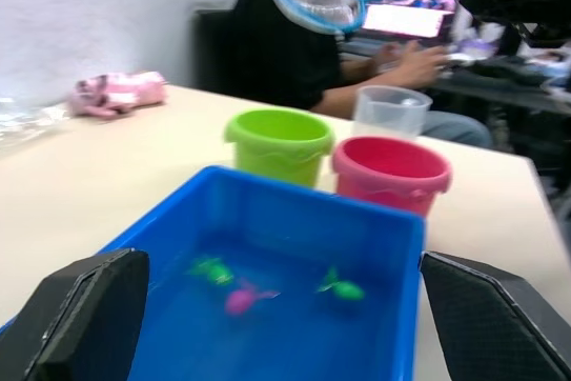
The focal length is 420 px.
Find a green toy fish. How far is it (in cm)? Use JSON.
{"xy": [348, 291], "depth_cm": 34.5}
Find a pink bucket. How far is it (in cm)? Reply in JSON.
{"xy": [411, 167], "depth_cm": 44.6}
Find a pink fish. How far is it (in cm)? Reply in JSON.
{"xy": [240, 299], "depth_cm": 32.9}
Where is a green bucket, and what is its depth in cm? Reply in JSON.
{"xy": [282, 145], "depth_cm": 40.6}
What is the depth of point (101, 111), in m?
0.684
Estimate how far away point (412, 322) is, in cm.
22.7
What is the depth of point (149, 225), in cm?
28.9
